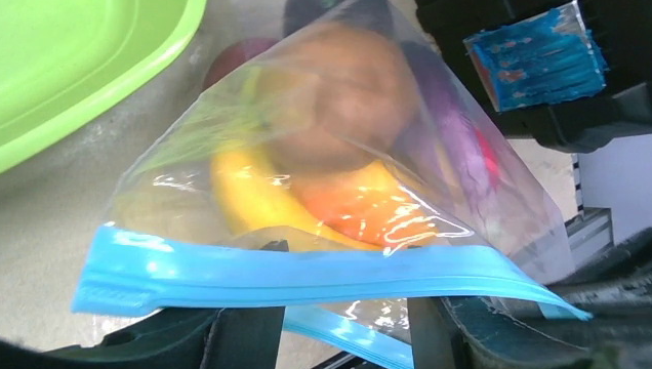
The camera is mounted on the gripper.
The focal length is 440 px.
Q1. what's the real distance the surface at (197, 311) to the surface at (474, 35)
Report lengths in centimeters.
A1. Around 30cm.

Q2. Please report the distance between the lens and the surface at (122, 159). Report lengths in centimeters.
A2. Around 27cm.

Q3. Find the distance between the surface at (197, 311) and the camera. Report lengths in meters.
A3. Around 0.09m.

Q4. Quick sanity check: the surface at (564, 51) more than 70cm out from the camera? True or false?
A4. False.

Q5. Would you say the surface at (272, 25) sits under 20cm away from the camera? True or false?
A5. False.

